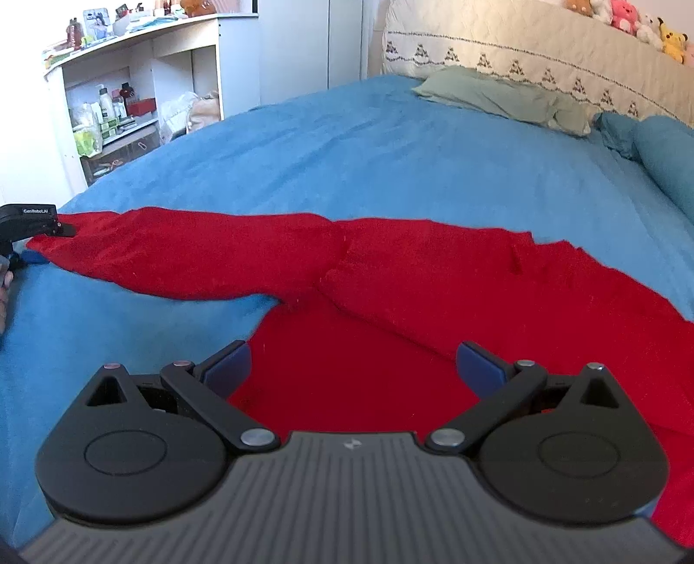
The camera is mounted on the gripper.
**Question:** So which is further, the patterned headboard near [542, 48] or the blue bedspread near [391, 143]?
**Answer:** patterned headboard

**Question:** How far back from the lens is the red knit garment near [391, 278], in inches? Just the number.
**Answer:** 10.8

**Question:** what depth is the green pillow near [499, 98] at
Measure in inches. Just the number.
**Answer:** 37.7

